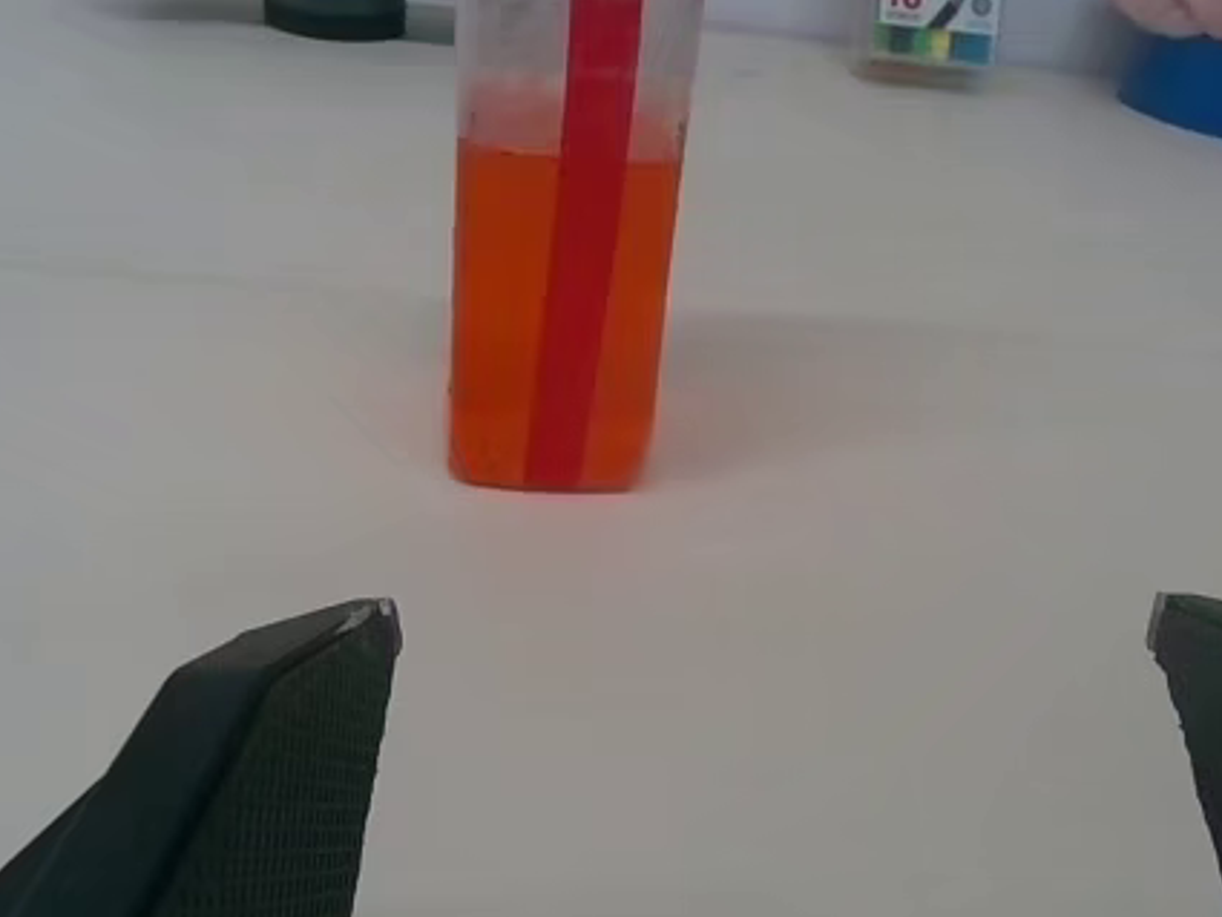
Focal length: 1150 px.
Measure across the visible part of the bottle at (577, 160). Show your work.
True size ≈ 4.0 cm
Edge pixels: (459, 152), (680, 167)
Size in pixels = √((680 − 459)² + (167 − 152)²) = 222 px
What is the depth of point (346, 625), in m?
0.093
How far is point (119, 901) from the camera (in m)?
0.060
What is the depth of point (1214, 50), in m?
0.593
